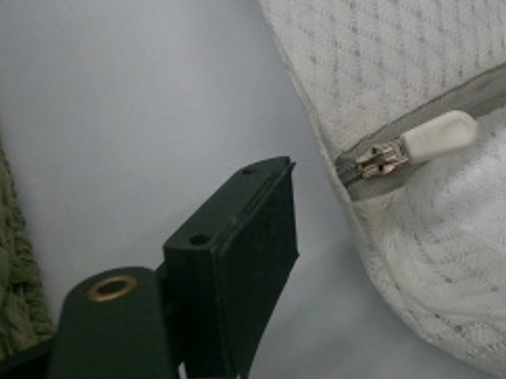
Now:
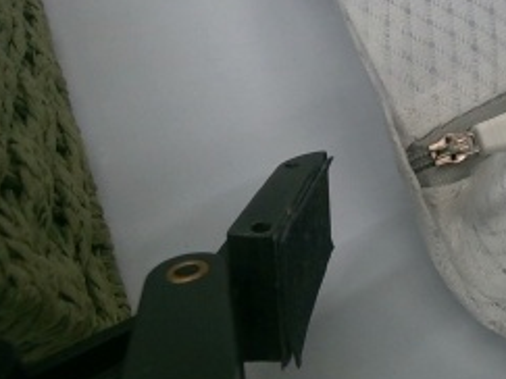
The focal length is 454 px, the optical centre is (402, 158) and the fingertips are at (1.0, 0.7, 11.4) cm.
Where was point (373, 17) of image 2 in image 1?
[298, 28]
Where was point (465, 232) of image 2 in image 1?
[404, 242]
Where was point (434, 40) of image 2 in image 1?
[359, 48]
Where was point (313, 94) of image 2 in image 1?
[252, 110]
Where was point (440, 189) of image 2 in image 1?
[369, 202]
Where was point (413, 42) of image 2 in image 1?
[338, 51]
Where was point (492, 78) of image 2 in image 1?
[422, 83]
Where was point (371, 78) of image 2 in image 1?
[297, 91]
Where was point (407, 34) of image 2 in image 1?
[332, 43]
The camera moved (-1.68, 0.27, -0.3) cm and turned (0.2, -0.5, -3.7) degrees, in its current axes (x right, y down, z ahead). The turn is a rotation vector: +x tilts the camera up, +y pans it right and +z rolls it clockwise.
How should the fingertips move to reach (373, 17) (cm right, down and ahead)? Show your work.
Match in image 1: (298, 28)
Lens distortion: small
Without the rotation = (298, 28) rotated by (-0.2, 0.5, 3.7) degrees = (311, 24)
Disparity in x = 311 - 373 = -62 px
Pixels from centre = 311 - 402 = -91 px
Depth = (focal length * move right - pixels from centre * move ahead) / disparity = (454 * (-1.68) - (-91) * (-0.3)) / (-62) = (-762.72 - 27.3) / (-62) = -790.02 / (-62) = 12.7 cm
Right of the camera = (x - centre x) * depth / focal length = (373 - 402) * 12.7 / 454 = -0.8 cm
Down from the camera = (y - centre y) * depth / focal length = (17 - 158) * 12.7 / 454 = -3.9 cm
From the fingertips = (right, down, depth) - fingertips = (-0.8, -3.9, 12.7) - (1.0, 0.7, 11.4) = (-1.8, -4.6, 1.3) cm
Between the fingers? no
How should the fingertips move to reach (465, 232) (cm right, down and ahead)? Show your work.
Match in image 1: (404, 242)
Lens distortion: small
Without the rotation = (404, 242) rotated by (-0.2, 0.5, 3.7) degrees = (402, 244)
Disparity in x = 402 - 465 = -63 px
Pixels from centre = 402 - 402 = 0 px
Depth = (focal length * move right - pixels from centre * move ahead) / disparity = (454 * (-1.68) - 0 * (-0.3)) / (-63) = (-762.72 - 0) / (-63) = -762.72 / (-63) = 12.1 cm
Right of the camera = (x - centre x) * depth / focal length = (465 - 402) * 12.1 / 454 = 1.7 cm
Down from the camera = (y - centre y) * depth / focal length = (232 - 158) * 12.1 / 454 = 2.0 cm
From the fingertips = (right, down, depth) - fingertips = (1.7, 2.0, 12.1) - (1.0, 0.7, 11.4) = (0.7, 1.3, 0.7) cm
Between the fingers? maybe
